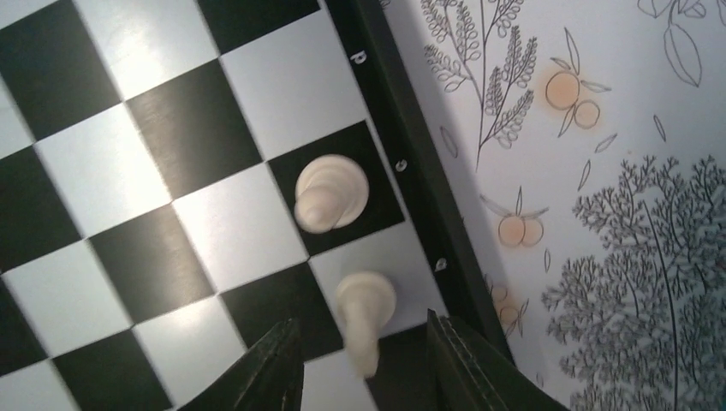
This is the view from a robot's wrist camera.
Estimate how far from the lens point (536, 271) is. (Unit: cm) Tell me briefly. Point (536, 271) has a depth from the camera of 12.6 cm.
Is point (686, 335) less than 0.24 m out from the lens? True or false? True
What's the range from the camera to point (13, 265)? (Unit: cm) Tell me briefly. The z-distance from the camera to point (13, 265) is 11.7 cm.
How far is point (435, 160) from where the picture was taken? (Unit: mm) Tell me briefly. In camera coordinates, point (435, 160) has a depth of 106 mm.
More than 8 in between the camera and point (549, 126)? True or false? False
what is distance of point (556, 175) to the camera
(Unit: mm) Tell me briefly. Seen from the camera, point (556, 175) lies at a depth of 120 mm.
